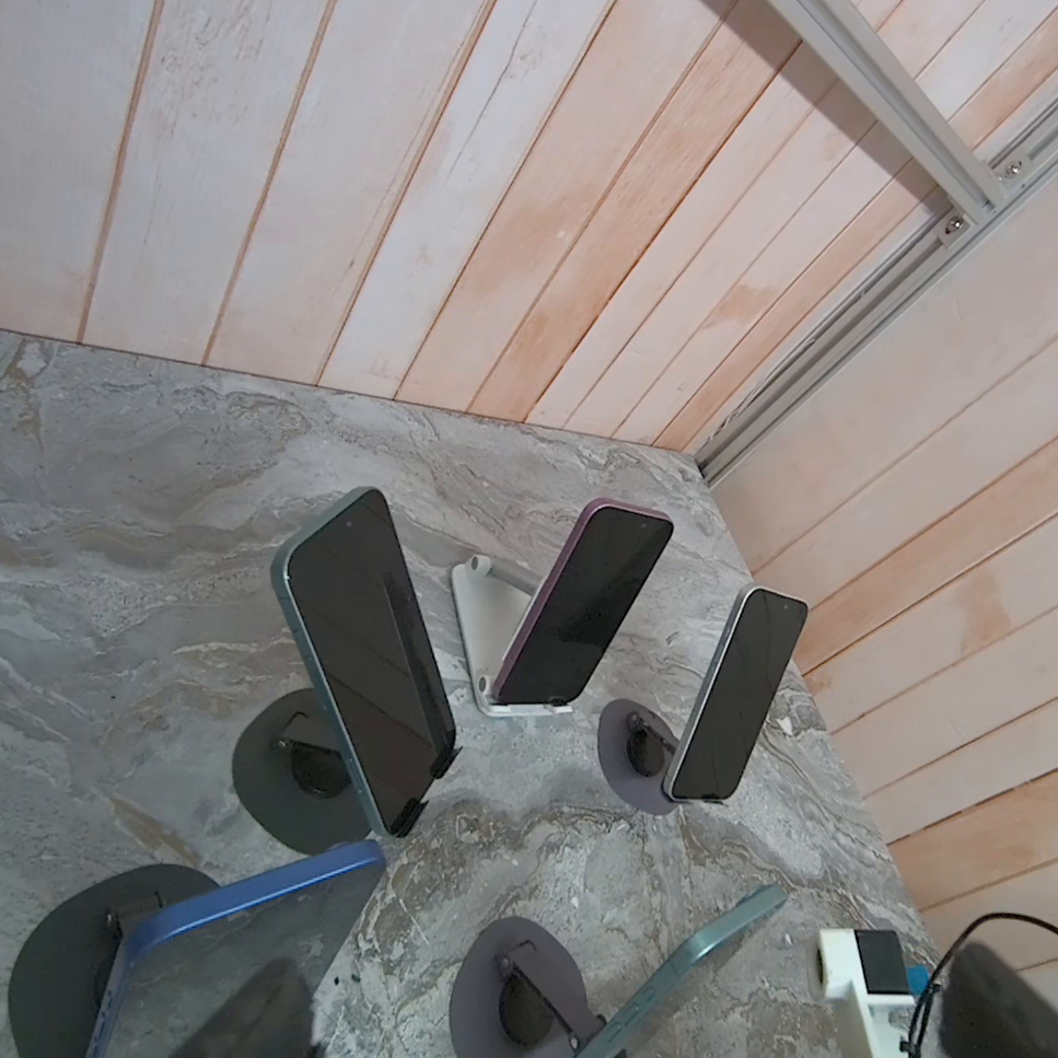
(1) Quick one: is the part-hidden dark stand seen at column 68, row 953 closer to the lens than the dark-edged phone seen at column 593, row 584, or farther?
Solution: Closer
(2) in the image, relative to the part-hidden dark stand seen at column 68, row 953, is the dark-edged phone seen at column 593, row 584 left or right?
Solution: Right
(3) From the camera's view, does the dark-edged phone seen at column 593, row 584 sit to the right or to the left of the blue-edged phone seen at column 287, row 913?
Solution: Right
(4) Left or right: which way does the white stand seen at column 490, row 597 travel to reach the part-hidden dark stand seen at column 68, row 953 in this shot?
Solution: Left
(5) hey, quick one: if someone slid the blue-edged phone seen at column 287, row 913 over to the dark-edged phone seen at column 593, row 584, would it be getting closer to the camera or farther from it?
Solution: Farther
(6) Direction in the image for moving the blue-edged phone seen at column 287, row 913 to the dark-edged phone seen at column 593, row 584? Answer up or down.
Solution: Up
